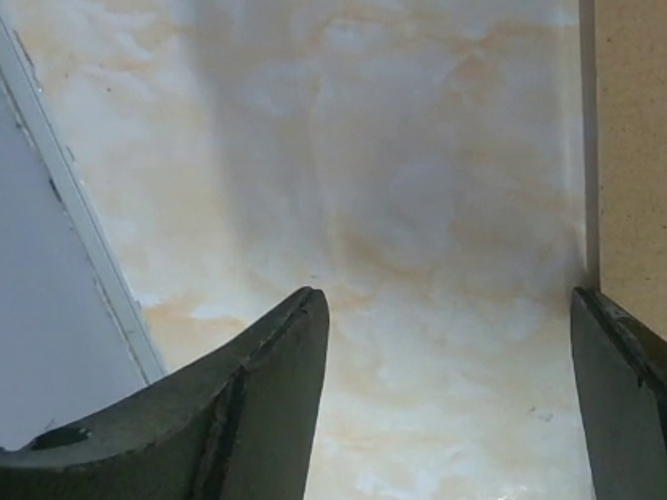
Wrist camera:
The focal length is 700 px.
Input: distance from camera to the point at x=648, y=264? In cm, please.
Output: 13.4
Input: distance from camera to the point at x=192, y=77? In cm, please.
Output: 14.9
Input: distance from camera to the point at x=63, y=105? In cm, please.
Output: 16.5
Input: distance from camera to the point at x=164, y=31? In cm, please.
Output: 14.5
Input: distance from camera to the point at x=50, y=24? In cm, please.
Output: 15.5
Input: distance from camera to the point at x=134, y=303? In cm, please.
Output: 19.5
